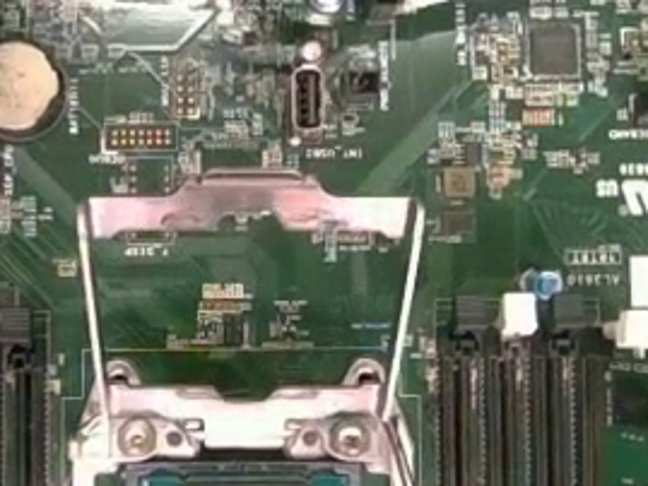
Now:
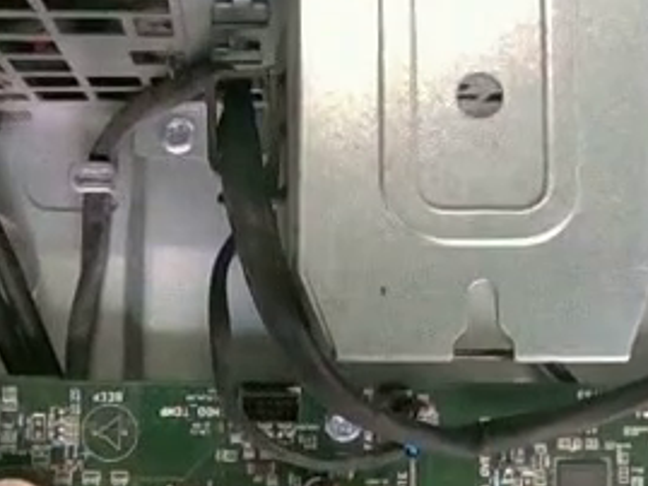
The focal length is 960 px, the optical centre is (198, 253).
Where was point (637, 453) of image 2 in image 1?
[604, 20]
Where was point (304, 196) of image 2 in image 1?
out of view
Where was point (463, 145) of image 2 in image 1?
out of view
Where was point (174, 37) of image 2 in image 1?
out of view
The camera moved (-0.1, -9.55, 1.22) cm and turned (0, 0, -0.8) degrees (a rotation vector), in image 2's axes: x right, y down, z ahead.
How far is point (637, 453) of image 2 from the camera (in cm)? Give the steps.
In image 1: (604, 20)
Lens distortion: small
Without the rotation = (604, 20) rotated by (0, 0, 0.8) degrees = (607, 26)
Disparity in y = 26 − 453 = -427 px
Pixels from centre = 26 − 253 = -227 px
Depth = (focal length × move down − pixels from centre × move ahead) / disparity = (960 × (-9.55) − (-227) × 1.22) / (-427) = (-9168 − (-276.94)) / (-427) = -8891.06 / (-427) = 20.8 cm
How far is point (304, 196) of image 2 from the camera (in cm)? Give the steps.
In image 1: out of view, so can't triangulate
Depth by eye ≈ 12.8 cm
